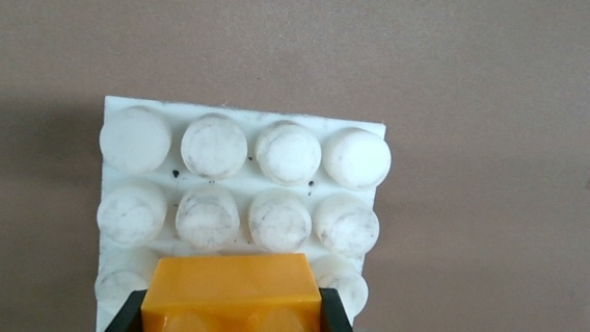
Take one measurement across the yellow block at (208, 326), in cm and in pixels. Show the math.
True span: about 5.9 cm
Edge pixels: (143, 326), (320, 326)
Span in pixels = 320 - 143 = 177 px
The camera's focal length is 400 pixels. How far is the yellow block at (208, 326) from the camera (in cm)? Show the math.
Depth = focal length * true span / span in pixels = 400 * 5.9 / 177 = 13.3 cm
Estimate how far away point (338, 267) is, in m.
0.188
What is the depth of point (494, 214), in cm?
21.4
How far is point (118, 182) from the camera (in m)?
0.175
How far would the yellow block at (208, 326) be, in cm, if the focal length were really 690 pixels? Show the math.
Depth = focal length * true span / span in pixels = 690 * 5.9 / 177 = 23.0 cm
